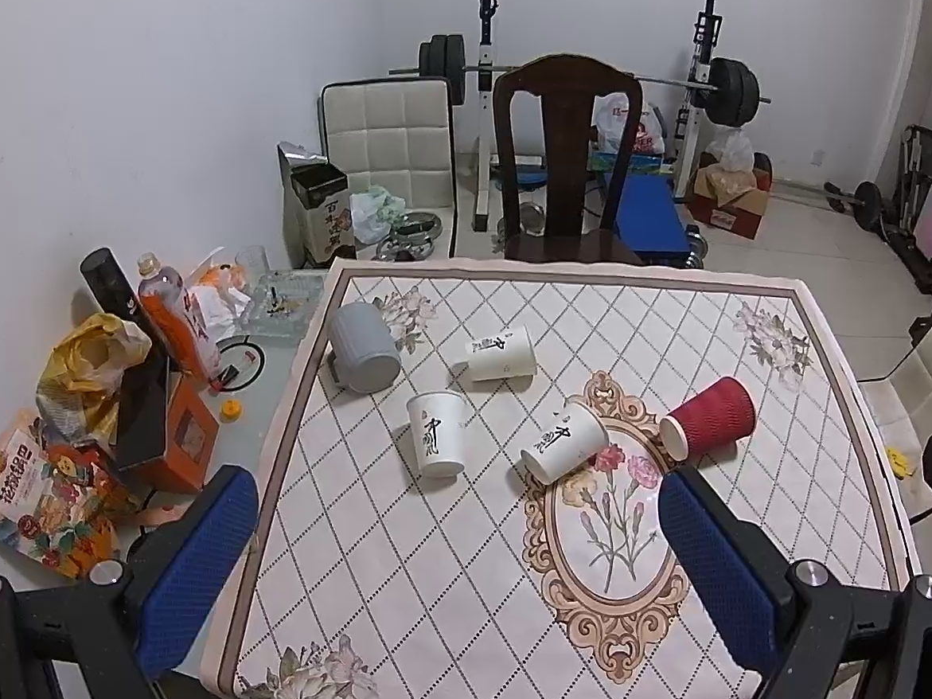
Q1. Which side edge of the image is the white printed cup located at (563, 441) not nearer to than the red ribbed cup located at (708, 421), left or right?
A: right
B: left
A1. A

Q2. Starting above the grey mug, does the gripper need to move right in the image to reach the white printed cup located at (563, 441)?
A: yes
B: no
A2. A

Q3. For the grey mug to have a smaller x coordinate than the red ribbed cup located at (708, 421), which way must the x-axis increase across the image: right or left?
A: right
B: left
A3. A

